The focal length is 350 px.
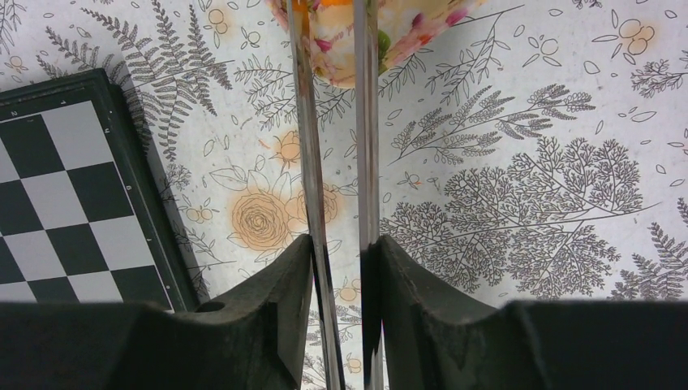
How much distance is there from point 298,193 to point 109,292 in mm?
154

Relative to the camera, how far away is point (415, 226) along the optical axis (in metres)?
0.218

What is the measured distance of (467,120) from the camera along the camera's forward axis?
19.4 centimetres

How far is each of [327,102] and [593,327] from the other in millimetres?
186

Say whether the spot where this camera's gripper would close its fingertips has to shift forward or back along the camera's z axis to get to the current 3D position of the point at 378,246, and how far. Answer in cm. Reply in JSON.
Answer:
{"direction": "back", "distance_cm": 2.1}

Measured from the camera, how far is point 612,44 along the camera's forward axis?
6.83 inches

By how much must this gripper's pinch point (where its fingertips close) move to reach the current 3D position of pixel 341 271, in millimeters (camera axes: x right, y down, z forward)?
(-3, 30, 86)

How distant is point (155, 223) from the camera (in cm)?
22.0

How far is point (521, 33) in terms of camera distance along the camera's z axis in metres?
0.177

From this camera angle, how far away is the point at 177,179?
23.1 cm

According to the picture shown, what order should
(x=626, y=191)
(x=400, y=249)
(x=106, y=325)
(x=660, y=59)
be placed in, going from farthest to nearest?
(x=626, y=191)
(x=660, y=59)
(x=400, y=249)
(x=106, y=325)

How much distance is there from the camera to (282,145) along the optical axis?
21.3cm

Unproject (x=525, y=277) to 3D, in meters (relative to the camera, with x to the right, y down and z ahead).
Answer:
(0.112, 0.049, 0.219)

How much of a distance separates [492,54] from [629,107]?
0.254 ft

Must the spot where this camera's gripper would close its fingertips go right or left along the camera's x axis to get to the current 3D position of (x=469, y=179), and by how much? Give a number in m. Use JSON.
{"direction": "right", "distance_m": 0.072}

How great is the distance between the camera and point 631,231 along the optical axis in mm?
201

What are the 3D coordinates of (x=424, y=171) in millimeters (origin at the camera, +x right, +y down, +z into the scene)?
(46, -16, 207)

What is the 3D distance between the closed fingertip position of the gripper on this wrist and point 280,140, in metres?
0.092

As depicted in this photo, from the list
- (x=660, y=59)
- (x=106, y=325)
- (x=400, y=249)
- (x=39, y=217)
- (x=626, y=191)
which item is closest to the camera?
(x=106, y=325)

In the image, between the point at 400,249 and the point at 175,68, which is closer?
the point at 400,249

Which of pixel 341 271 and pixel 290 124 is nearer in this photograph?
pixel 290 124

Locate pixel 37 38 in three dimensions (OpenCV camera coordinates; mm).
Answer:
(-190, -98, 213)

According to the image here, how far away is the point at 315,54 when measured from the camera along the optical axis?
0.183 meters

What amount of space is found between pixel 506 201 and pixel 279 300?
168 millimetres

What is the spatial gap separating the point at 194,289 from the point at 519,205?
0.741ft

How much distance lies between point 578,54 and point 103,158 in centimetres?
27.1
